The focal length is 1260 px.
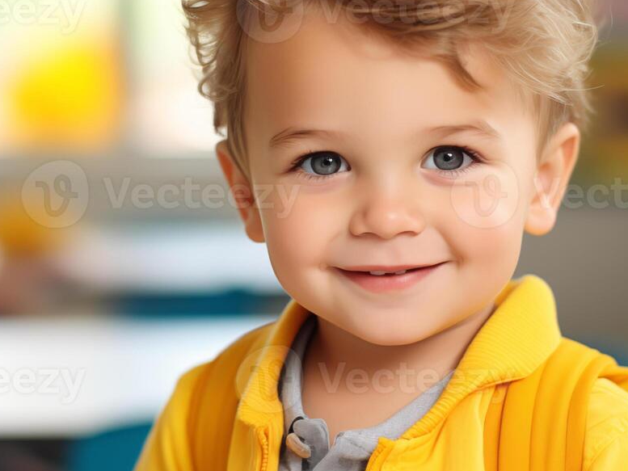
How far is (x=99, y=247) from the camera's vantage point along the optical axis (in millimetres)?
3841

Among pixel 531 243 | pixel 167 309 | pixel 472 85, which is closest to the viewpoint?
pixel 472 85

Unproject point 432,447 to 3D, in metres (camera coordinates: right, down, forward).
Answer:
(0.07, 0.13, 0.80)

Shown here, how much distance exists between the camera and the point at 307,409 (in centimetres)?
87

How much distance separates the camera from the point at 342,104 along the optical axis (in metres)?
0.77

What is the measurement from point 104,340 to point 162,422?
1697mm

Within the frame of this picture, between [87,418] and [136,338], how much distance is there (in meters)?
0.58

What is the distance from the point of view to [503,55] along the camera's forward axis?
782 mm

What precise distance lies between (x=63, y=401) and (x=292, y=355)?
1298 millimetres

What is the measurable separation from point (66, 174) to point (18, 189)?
312mm

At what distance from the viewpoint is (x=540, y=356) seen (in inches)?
31.9

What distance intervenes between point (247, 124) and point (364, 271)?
0.14m

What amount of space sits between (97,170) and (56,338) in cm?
295

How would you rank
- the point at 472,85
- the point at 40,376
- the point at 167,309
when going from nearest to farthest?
the point at 472,85, the point at 40,376, the point at 167,309

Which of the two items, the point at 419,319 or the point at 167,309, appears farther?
the point at 167,309

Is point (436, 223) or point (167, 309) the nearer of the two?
point (436, 223)

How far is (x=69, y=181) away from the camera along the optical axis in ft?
18.2

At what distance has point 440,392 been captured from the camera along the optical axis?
2.76 ft

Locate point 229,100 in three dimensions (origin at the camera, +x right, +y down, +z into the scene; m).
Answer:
(-0.06, -0.10, 0.89)

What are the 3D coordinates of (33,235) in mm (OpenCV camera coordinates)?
(-820, 0, 3690)

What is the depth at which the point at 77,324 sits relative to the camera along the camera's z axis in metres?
2.71

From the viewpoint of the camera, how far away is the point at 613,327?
524 cm

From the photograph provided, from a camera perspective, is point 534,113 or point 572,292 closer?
point 534,113
